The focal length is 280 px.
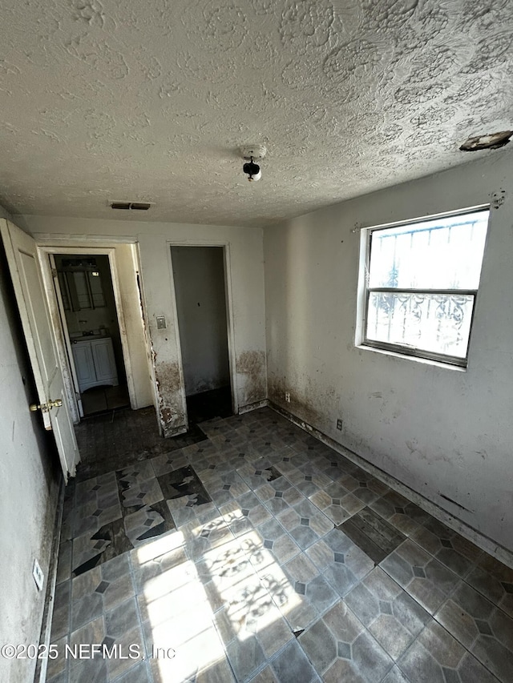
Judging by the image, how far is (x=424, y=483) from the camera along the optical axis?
211cm

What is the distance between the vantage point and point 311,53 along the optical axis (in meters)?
0.75

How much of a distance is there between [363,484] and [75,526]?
2.29 metres

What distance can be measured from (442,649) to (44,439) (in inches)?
116

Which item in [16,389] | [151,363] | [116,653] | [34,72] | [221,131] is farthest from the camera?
[151,363]

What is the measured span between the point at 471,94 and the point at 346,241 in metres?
1.48

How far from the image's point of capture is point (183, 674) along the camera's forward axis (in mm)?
1296

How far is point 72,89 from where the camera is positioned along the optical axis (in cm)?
84

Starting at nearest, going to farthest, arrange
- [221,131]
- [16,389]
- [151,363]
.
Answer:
[221,131]
[16,389]
[151,363]

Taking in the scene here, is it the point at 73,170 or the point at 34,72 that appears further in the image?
the point at 73,170

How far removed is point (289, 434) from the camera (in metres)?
3.18

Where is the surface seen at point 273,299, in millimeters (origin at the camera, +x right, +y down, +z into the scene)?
(214, -518, 3496)

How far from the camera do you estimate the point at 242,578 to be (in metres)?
1.70

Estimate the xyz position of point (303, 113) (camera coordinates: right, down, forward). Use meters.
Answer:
(0.17, -0.83, 1.02)

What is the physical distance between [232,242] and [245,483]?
2.57 metres

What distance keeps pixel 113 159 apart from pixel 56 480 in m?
2.58

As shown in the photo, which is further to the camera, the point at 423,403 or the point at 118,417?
the point at 118,417

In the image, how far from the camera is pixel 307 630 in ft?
4.71

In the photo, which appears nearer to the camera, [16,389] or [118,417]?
[16,389]

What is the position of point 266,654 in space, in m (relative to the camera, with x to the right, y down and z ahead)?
(0.05, 1.50, 1.35)

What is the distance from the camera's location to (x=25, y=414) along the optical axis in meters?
1.89

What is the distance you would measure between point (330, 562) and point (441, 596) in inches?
23.6

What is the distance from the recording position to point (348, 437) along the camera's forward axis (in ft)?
8.91
